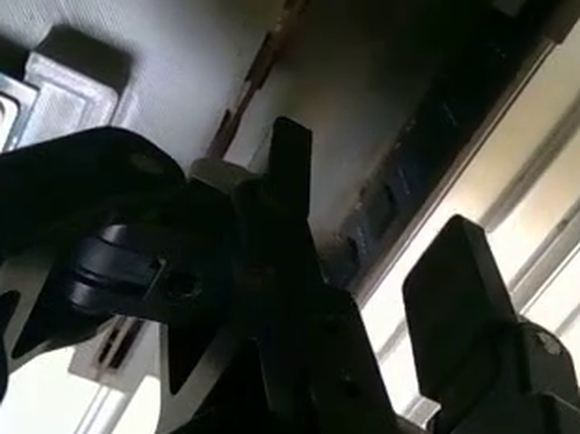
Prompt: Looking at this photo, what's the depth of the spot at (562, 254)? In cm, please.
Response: About 18.5 centimeters

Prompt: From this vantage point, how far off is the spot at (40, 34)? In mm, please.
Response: About 147 millimeters

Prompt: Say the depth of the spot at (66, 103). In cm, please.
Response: About 14.4 centimeters

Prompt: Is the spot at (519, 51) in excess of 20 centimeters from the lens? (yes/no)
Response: No

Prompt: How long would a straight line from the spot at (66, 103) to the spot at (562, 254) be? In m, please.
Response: About 0.123 meters

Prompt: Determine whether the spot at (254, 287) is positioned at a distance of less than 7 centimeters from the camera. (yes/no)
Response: No

